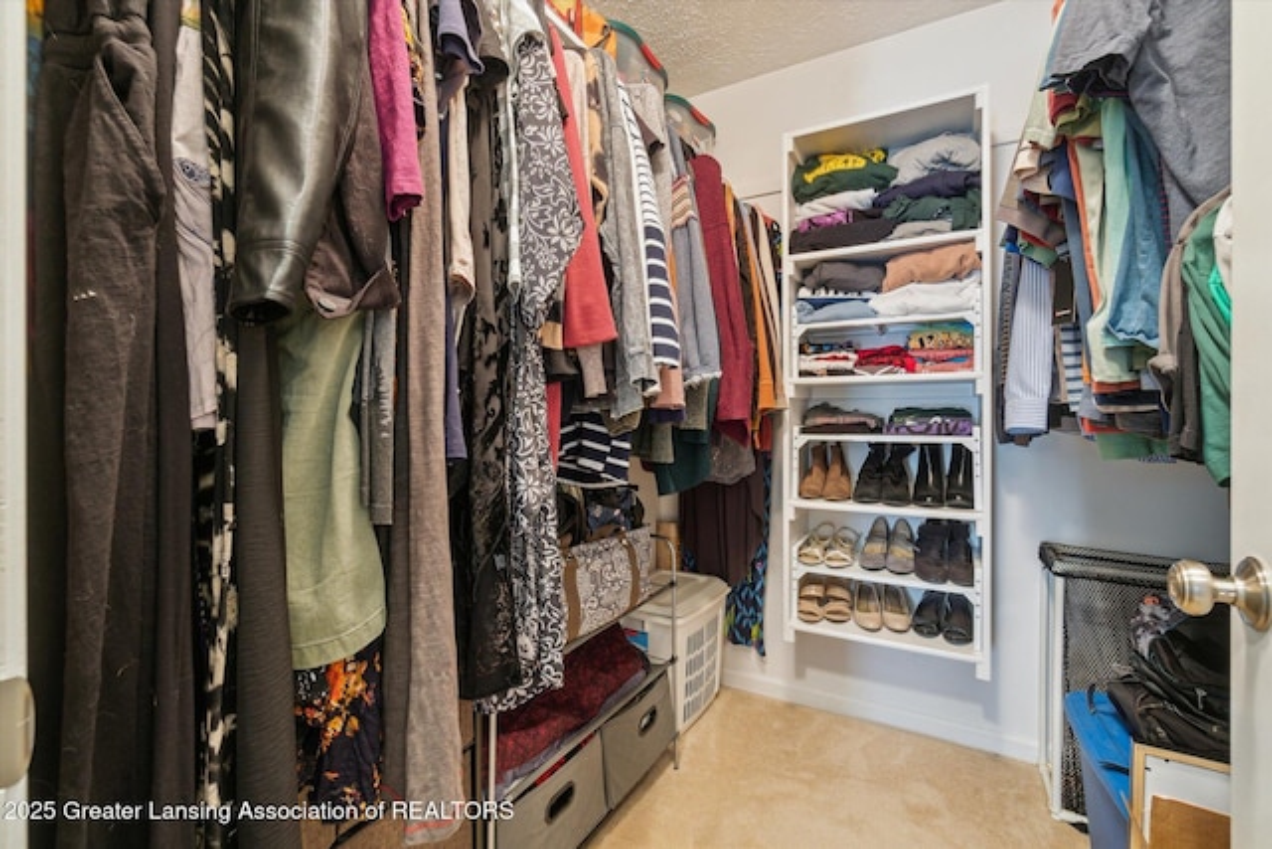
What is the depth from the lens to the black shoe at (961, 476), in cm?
163.9
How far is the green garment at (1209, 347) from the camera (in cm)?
66.6
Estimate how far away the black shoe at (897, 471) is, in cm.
171.2
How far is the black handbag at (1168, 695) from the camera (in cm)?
99.9
